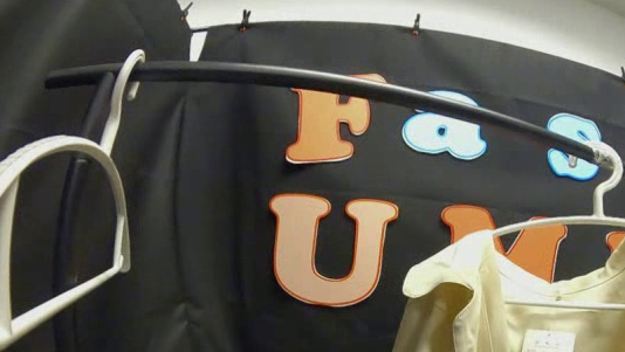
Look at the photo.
which farther pixel (164,39) vs pixel (622,335) ... pixel (164,39)
which nearer pixel (432,156) vs pixel (433,40) ... pixel (432,156)
pixel (612,228) camera distance (inches) ... 35
depth to pixel (307,229) (inches) ... 40
